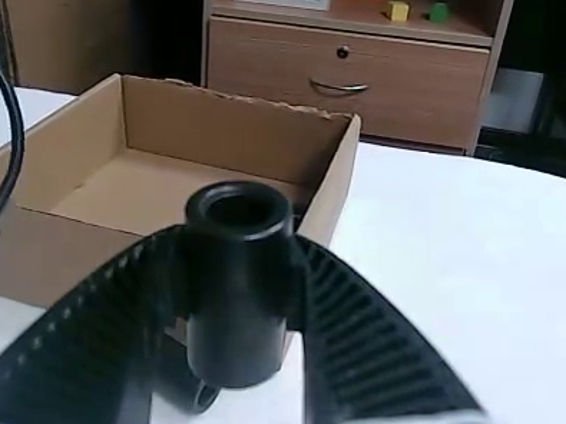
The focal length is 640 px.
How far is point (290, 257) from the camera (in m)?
0.132
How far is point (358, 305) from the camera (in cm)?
11.1
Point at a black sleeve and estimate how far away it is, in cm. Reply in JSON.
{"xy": [241, 297], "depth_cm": 13.0}
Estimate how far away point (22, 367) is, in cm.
9.1
